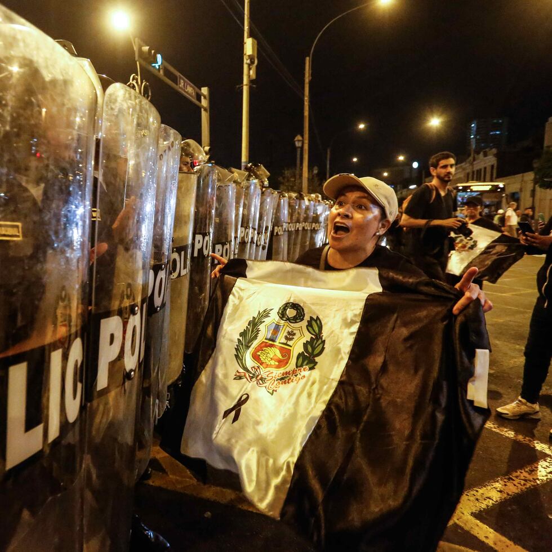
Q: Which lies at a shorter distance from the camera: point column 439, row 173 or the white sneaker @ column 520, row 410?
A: The white sneaker @ column 520, row 410.
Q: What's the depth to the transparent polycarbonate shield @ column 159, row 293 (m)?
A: About 1.9 m.
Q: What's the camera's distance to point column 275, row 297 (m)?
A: About 2.0 m.
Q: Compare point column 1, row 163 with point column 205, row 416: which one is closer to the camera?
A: Point column 1, row 163.
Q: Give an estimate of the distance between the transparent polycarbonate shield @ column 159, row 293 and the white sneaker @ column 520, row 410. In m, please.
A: About 2.0 m.
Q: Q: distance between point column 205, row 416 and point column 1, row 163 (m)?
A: About 1.0 m.
